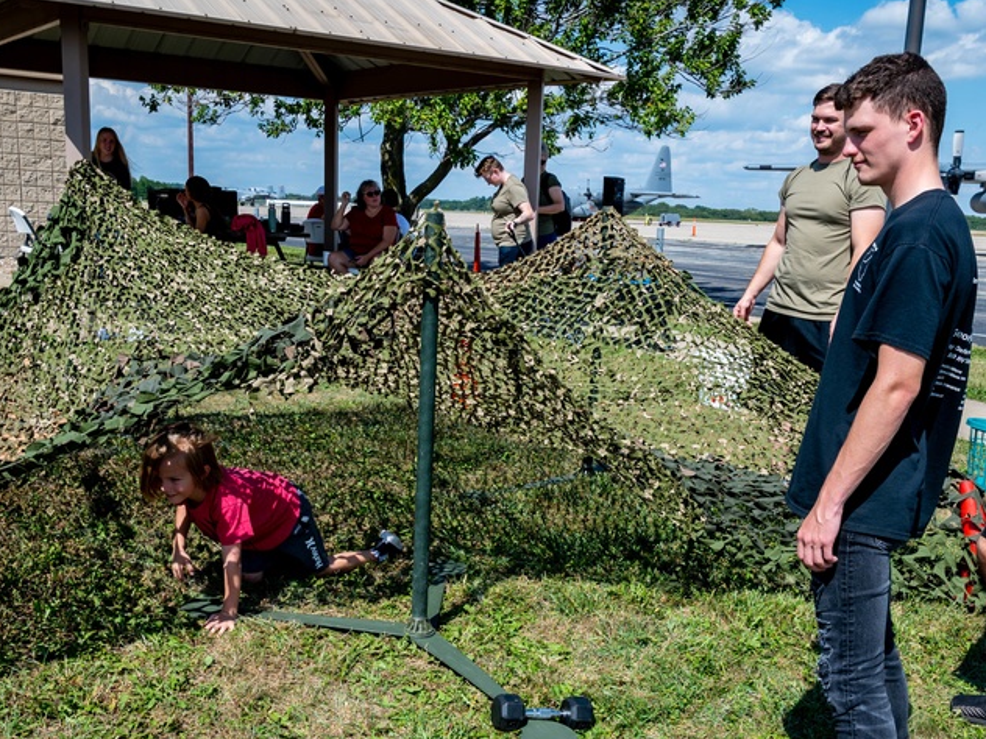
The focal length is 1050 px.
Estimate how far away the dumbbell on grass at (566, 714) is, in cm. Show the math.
Edge pixels: (490, 712), (594, 712)
Actual size ≈ 31.7 cm
Apparent size = 594 − 490 = 104 px
Distance = focal length × actual size / apparent size = 1050 × 31.7 / 104 = 320.0 cm
